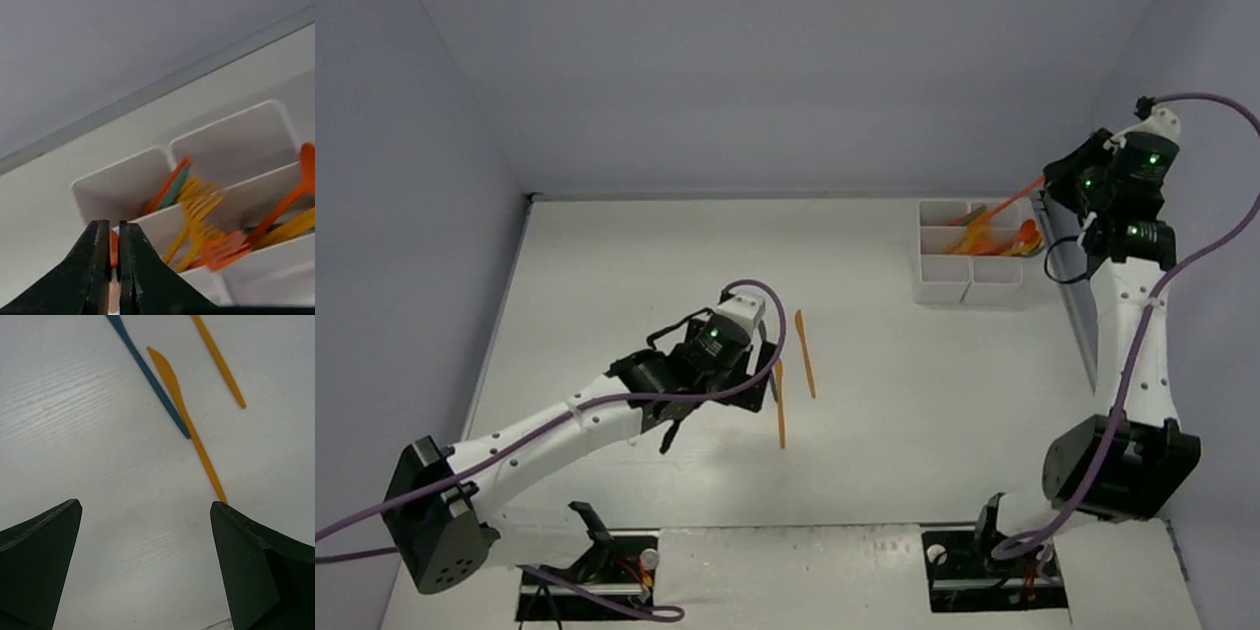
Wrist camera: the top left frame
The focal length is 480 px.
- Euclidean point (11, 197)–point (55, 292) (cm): 56
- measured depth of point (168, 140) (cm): 56
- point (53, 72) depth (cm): 56
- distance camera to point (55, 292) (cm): 9
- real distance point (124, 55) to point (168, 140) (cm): 11
